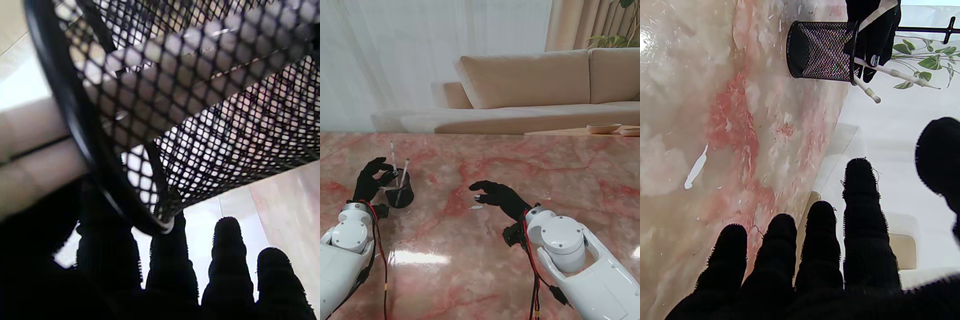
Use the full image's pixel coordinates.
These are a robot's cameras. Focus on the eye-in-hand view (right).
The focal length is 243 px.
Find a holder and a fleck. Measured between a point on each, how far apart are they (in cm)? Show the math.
Holder: pixel (817, 52), depth ~ 35.0 cm
Fleck: pixel (696, 171), depth ~ 22.9 cm
Difference across the image ~ 20.1 cm
Depth difference = 35.0 - 22.9 = 12.1 cm
Straight-line distance = sqrt(difference across the image**2 + depth difference**2) = sqrt(20.1**2 + 12.1**2) = 23.5 cm
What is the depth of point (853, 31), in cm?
32.3
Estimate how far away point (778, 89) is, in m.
0.35
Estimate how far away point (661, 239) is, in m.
0.21
